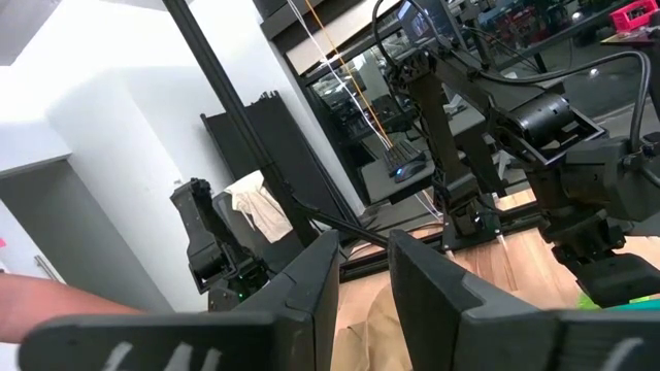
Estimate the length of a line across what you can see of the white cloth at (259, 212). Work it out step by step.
Real size ≈ 42.9 cm
Opposite edges: (240, 180), (276, 240)
Size in the image = √((276 − 240)² + (240 − 180)²) = 70 px
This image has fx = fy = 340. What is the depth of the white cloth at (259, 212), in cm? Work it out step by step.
Distance from the camera = focal length × real size ÷ size in the image = 340 × 42.9 ÷ 70 = 208.4 cm
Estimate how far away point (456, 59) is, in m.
0.47
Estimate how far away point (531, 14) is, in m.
2.93
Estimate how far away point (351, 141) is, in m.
3.69
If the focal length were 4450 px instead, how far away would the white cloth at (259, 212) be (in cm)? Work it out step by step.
Distance from the camera = focal length × real size ÷ size in the image = 4450 × 42.9 ÷ 70 = 2727.2 cm
